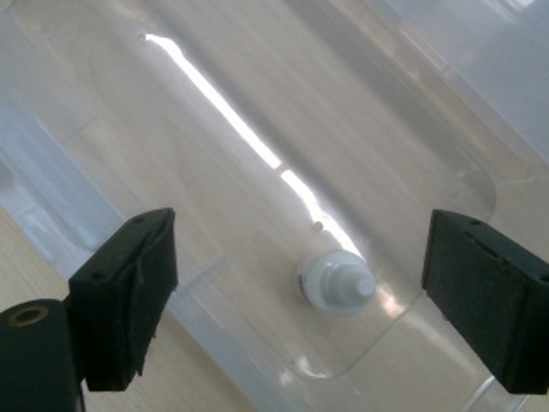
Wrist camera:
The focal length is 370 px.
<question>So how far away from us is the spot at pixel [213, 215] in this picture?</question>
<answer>Close to 22.4 cm.</answer>
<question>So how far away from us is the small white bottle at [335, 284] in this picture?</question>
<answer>Close to 16.2 cm.</answer>
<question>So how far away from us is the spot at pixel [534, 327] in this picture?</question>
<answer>Close to 7.0 cm.</answer>
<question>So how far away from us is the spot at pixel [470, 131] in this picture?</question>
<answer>Close to 24.6 cm.</answer>
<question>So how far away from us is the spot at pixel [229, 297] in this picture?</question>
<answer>Close to 21.8 cm.</answer>
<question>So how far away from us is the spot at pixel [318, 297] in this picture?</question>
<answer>Close to 17.0 cm.</answer>
